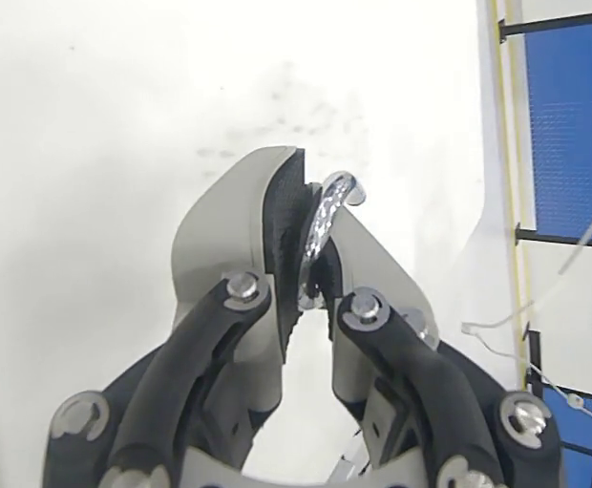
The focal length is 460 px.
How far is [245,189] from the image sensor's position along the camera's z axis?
0.116 meters

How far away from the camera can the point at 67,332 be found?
160mm

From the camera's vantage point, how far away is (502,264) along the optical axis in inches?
128.89

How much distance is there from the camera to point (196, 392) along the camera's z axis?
0.082 m

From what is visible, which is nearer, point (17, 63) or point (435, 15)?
point (17, 63)

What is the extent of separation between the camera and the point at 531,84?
2.682 m

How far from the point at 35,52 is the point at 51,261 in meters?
0.066

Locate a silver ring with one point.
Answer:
(343,186)

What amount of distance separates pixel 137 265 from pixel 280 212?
3.25 inches

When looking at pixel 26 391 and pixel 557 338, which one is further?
pixel 557 338

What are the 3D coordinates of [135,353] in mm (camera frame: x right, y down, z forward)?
(-62, 42, 183)

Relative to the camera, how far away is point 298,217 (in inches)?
4.92

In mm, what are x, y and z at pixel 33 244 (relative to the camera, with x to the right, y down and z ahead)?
(-83, 0, 146)

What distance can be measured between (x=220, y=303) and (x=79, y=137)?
9.1 centimetres

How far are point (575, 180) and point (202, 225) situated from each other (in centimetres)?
331.3

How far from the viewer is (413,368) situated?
3.24 inches

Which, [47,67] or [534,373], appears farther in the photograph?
[534,373]

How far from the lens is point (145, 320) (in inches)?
7.24
